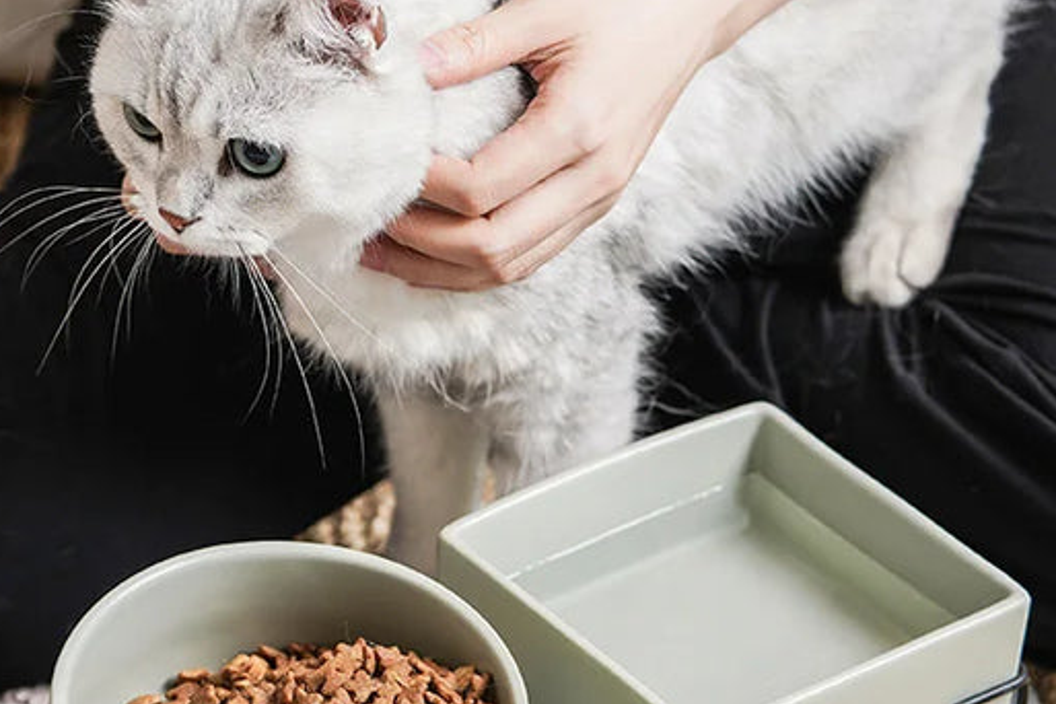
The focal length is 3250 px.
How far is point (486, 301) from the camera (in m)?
1.002
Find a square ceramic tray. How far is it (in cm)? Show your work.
Location: (740, 632)
Opposite edges: (439, 575), (1007, 678)
Span in pixels = sqrt((1007 - 439)^2 + (678 - 575)^2) = 577 px
Real span ≈ 17.6 cm
Depth = focal length * real span / span in pixels = 3250 * 17.6 / 577 = 99.1 cm
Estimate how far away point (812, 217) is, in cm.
115.1
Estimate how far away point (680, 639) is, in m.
0.997
